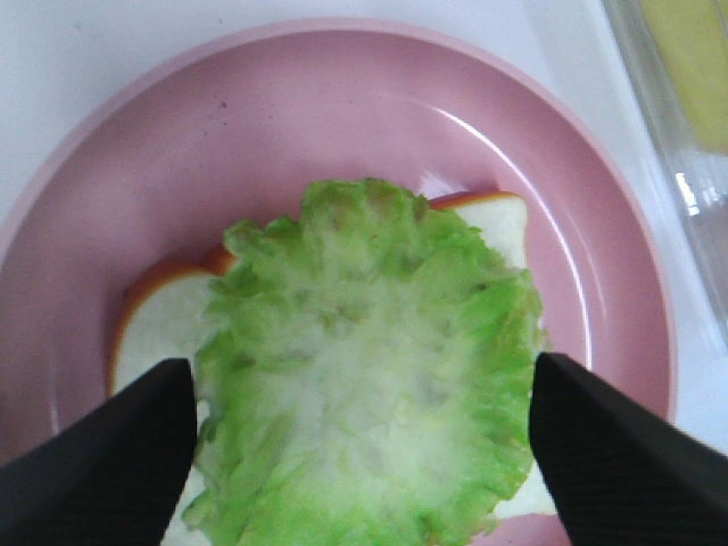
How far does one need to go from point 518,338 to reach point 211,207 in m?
0.101

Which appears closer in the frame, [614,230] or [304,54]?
[304,54]

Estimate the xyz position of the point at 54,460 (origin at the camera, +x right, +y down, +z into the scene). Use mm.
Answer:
(-43, 30, 79)

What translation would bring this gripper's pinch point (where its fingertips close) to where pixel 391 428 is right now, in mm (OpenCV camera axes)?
(9, 21, 43)

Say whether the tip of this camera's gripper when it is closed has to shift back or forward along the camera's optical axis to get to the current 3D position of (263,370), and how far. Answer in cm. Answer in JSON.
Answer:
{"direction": "forward", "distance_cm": 3.1}

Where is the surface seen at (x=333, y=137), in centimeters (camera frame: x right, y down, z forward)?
(-0.9, -3.5, 17.9)

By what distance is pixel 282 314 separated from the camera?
154mm

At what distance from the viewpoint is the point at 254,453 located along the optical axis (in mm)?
149

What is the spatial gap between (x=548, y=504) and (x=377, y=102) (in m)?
0.145

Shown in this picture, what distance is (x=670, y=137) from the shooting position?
229mm

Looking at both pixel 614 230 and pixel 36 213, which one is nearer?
pixel 36 213

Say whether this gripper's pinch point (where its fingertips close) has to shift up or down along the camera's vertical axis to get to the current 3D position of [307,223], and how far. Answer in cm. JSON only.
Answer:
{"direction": "up", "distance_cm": 3.9}

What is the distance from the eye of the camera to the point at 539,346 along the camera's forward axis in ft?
0.580

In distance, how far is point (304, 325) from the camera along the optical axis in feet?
0.512

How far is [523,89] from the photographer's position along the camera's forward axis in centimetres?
17.1

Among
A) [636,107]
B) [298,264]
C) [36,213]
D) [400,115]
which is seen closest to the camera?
[36,213]

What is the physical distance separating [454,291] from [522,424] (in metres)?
0.048

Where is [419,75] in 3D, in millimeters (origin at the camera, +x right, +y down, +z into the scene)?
(17, -53, 172)

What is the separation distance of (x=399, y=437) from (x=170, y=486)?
0.252 feet

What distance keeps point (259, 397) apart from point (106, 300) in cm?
5.1

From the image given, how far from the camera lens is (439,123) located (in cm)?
18.5

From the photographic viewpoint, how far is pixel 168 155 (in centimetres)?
15.8

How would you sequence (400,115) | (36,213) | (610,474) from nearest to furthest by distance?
1. (610,474)
2. (36,213)
3. (400,115)

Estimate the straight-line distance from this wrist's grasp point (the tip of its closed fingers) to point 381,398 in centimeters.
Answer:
4.4

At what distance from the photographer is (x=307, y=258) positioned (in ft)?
0.512

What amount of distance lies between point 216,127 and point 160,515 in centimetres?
10.2
